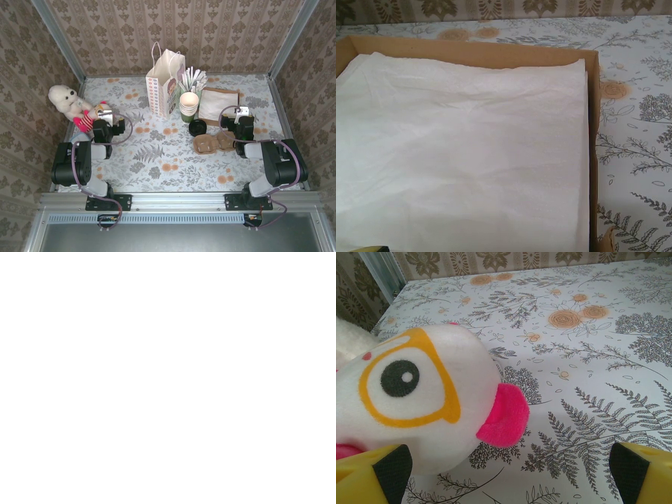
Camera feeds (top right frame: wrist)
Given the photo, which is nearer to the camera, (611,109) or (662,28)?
(611,109)

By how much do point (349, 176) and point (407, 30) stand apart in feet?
0.875

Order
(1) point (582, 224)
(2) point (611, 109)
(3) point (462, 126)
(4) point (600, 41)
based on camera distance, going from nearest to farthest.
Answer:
1. (1) point (582, 224)
2. (3) point (462, 126)
3. (2) point (611, 109)
4. (4) point (600, 41)

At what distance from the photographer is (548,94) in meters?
0.201

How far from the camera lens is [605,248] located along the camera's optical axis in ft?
0.383

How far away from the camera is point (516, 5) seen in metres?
0.424

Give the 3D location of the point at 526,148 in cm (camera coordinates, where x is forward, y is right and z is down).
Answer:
(16.6, 1.3, 1.3)

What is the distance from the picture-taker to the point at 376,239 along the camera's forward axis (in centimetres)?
14.1

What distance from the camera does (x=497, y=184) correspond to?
0.152 m

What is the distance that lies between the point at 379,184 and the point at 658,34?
348 mm

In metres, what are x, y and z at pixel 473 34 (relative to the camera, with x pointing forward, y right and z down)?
(0.372, -0.037, -0.111)

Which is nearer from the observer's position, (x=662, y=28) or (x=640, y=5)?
(x=662, y=28)

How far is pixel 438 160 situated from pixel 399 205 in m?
0.033

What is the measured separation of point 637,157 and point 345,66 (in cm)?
24.9

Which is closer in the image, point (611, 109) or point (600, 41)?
point (611, 109)

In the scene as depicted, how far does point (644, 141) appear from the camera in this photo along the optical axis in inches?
8.86

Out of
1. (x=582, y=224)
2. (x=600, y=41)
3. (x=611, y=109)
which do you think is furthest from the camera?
(x=600, y=41)

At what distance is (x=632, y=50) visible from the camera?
1.067ft

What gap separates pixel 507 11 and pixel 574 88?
27.1 centimetres

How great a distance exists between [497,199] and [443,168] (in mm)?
41

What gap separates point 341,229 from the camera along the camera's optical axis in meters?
0.148

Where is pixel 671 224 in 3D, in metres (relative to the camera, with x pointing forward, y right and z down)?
(0.172, 0.107, 0.063)

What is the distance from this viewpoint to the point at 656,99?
0.261 m
